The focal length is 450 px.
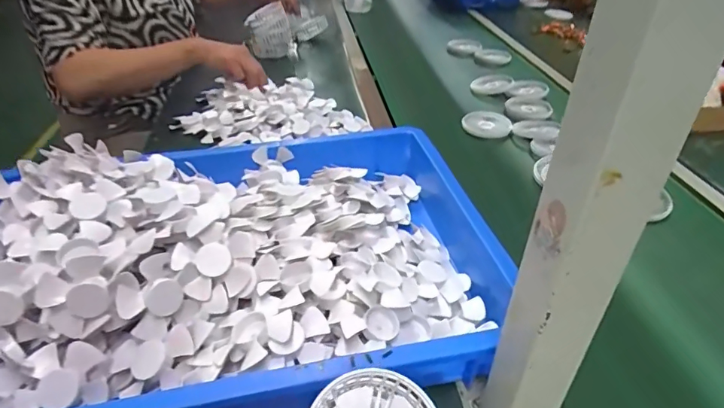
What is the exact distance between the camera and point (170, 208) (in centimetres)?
43.3

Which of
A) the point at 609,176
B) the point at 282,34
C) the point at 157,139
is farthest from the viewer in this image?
the point at 282,34

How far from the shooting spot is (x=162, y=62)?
81.0cm

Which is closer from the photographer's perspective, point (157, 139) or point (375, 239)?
point (375, 239)

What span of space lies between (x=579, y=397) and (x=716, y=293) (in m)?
0.32

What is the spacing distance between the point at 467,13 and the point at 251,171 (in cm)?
106.1

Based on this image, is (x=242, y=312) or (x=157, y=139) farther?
(x=157, y=139)

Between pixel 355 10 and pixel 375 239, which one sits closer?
pixel 375 239

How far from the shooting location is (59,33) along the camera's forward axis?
75.6 cm

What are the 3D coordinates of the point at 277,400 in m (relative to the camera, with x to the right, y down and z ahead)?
(-0.067, 0.155, 0.356)

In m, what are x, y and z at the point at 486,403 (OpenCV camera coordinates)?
(0.098, 0.158, 0.358)

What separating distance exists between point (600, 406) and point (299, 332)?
259mm

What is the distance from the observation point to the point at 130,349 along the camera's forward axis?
38.9cm

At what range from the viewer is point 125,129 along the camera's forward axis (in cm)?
99.2

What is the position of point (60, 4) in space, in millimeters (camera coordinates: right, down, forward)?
(-508, -336, 763)

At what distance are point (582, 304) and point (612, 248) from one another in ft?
0.14

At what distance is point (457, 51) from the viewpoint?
1122 millimetres

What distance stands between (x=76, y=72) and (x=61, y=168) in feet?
1.33

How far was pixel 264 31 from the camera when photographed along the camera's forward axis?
110.6 cm

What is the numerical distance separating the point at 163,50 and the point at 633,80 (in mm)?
825

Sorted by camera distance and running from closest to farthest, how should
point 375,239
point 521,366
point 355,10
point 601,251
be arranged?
1. point 601,251
2. point 521,366
3. point 375,239
4. point 355,10

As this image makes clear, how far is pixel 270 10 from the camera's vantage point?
1.10 m

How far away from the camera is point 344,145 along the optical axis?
641 millimetres
